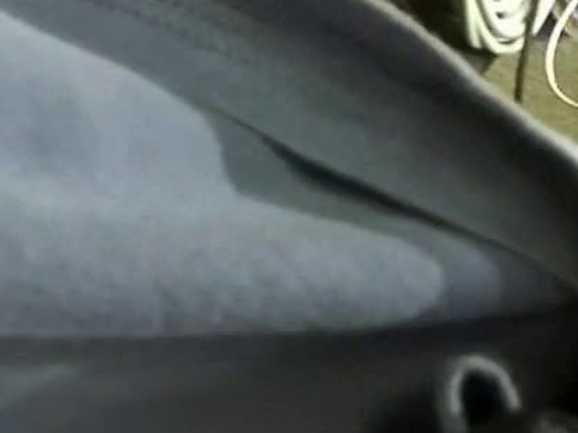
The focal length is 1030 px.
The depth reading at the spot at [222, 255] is 0.17 m.
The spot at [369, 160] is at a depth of 0.17 m.
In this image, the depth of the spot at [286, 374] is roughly 0.17 m.
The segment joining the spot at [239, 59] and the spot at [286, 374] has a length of 0.05 m.
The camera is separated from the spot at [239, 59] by 0.18 m.
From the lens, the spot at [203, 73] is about 0.18 m away.
